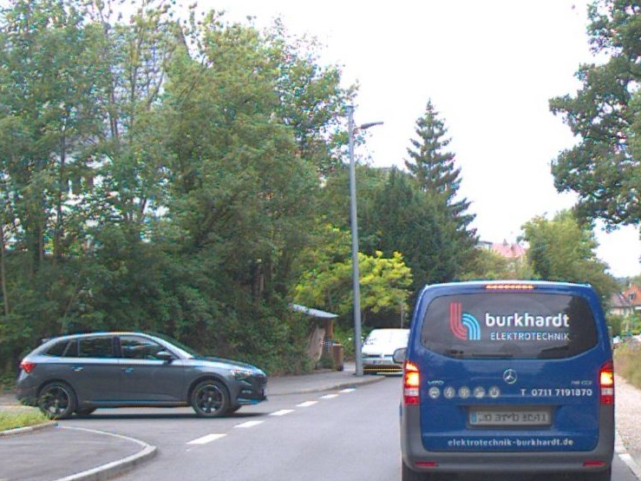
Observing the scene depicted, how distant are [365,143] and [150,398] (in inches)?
829

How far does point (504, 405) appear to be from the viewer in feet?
37.6

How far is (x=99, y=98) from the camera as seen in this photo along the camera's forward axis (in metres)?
38.1

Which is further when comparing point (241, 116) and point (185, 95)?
point (241, 116)

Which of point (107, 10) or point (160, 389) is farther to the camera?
point (107, 10)

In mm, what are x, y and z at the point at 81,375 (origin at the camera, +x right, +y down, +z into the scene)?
(-4081, 2221, 24636)

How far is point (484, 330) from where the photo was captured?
11609 mm

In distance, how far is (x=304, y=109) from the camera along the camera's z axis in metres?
44.1

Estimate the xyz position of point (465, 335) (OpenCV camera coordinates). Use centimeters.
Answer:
(120, 75, 1158)

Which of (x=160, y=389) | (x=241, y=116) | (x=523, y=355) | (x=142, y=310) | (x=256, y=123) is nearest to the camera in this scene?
(x=523, y=355)

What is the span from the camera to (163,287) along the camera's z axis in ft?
118

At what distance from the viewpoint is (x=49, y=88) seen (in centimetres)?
3313

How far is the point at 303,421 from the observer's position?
23.2 meters

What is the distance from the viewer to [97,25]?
3708 cm

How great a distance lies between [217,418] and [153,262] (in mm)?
12071

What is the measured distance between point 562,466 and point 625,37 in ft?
136

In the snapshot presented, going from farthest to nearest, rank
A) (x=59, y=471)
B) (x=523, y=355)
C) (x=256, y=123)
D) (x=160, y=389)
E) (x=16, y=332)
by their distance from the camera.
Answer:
1. (x=256, y=123)
2. (x=16, y=332)
3. (x=160, y=389)
4. (x=59, y=471)
5. (x=523, y=355)

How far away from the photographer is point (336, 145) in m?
42.8

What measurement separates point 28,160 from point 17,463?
18.5 meters

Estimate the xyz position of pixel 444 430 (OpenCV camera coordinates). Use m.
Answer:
(1.03, 1.50, 11.54)

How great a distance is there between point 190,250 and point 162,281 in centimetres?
219

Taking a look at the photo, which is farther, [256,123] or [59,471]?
[256,123]

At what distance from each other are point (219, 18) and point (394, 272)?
24662mm
